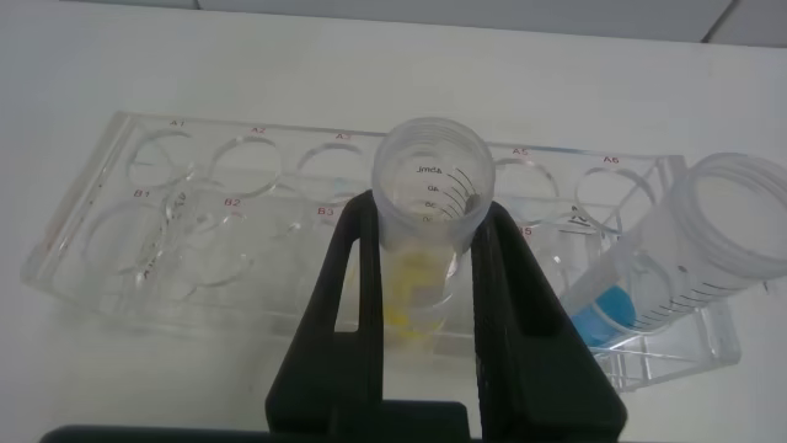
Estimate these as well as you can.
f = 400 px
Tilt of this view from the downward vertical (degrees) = 30°
